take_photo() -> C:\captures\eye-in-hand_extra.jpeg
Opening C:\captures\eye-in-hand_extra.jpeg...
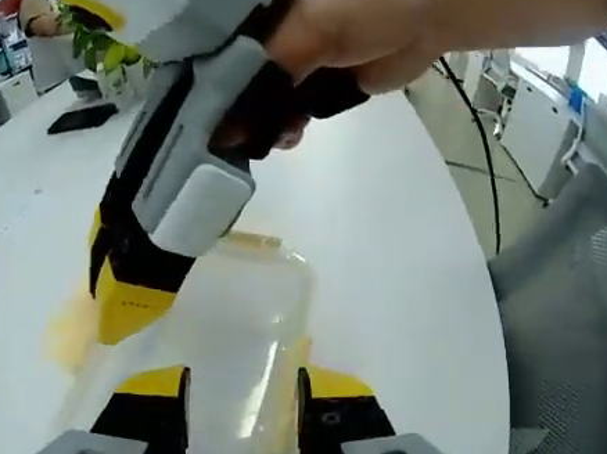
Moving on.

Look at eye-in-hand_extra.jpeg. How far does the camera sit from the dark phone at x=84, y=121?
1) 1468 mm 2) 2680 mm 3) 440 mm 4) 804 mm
3)
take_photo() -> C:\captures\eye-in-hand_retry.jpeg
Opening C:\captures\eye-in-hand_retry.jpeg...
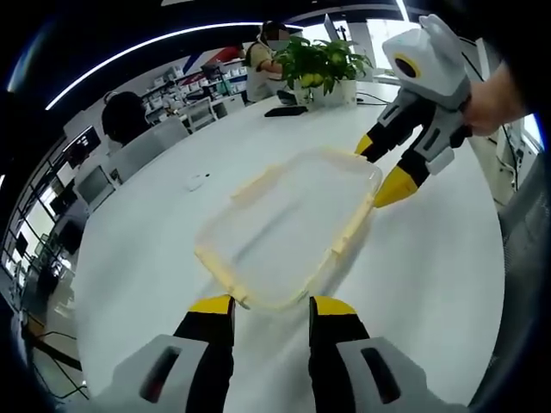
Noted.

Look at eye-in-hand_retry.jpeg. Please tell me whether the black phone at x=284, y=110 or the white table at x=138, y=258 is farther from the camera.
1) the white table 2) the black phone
2)
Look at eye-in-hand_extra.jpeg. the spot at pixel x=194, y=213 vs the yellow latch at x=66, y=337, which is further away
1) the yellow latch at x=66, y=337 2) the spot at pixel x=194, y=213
1)
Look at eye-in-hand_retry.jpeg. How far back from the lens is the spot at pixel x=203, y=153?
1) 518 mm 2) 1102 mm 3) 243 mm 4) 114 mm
1)
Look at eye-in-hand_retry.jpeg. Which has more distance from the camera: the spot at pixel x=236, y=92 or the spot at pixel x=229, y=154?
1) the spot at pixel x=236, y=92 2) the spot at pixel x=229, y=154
1)
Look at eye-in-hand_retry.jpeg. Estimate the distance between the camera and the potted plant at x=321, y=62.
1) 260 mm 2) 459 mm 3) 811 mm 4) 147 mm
2)
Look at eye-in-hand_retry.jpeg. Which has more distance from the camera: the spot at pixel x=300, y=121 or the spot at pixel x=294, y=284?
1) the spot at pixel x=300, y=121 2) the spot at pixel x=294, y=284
1)
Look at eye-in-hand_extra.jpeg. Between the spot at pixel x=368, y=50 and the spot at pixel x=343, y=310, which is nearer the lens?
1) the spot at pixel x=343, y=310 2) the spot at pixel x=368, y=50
2)
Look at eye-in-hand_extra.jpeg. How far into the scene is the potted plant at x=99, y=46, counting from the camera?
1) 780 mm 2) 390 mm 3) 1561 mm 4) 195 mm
2)
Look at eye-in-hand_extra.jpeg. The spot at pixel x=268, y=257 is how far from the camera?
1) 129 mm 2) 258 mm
2)
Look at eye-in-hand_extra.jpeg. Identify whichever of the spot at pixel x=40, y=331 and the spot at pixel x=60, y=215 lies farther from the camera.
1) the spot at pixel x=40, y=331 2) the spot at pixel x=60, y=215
2)
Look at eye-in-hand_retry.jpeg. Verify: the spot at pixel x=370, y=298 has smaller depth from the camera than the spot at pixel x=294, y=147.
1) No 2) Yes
2)
